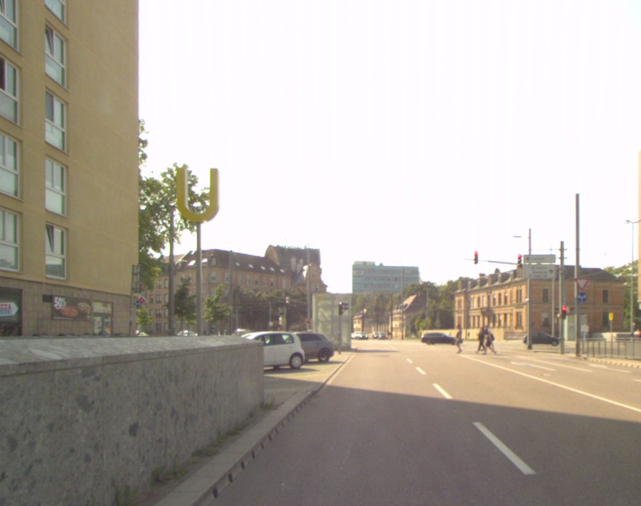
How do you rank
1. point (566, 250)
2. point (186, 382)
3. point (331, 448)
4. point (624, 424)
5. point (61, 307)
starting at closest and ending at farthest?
point (186, 382), point (331, 448), point (624, 424), point (61, 307), point (566, 250)

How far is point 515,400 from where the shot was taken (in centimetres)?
1079

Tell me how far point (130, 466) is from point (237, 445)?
2.72 metres

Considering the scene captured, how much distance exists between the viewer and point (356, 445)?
715 centimetres

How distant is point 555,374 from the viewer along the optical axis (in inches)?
658

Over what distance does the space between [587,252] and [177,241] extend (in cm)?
3638

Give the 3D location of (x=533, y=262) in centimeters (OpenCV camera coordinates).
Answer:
(1325, 66, 3150)

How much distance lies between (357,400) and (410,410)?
209 cm

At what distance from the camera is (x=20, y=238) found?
21.3 metres

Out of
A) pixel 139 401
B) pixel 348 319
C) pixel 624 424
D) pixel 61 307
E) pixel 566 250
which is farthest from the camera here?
pixel 348 319

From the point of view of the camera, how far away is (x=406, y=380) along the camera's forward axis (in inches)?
622

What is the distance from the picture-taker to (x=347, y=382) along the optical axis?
15.8 metres

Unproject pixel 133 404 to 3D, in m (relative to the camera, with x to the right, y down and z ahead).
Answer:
(-1.58, 1.33, 4.61)

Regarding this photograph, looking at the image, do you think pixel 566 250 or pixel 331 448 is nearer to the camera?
pixel 331 448

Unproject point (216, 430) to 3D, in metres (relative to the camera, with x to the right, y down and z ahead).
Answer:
(-1.32, 2.33, 6.77)

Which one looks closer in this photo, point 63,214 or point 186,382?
point 186,382

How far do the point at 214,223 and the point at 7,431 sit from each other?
292 inches

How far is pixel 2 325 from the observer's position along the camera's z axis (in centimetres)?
2003

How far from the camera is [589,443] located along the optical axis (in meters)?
6.76

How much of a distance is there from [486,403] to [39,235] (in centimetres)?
1884

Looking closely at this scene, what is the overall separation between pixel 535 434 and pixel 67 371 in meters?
6.34

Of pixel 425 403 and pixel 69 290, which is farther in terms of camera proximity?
pixel 69 290

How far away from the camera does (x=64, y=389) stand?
11.9ft
